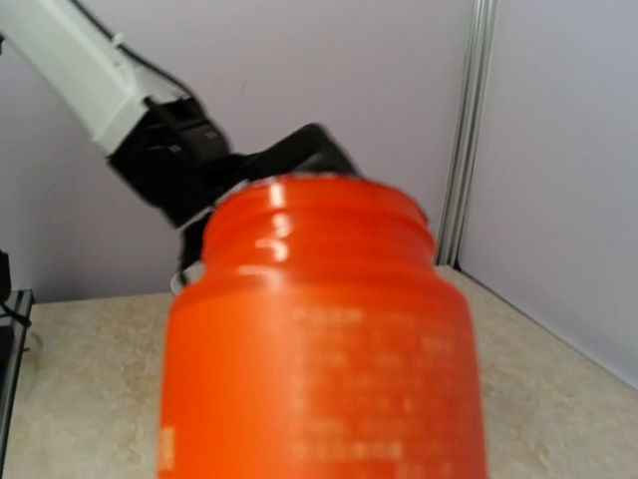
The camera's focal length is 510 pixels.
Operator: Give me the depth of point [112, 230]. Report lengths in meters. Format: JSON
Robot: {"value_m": 0.73}
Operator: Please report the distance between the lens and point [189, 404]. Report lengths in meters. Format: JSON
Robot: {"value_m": 0.06}
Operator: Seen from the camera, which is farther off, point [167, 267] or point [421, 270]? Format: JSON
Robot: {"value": "point [167, 267]"}
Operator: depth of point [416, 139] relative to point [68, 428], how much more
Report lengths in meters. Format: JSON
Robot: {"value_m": 0.43}
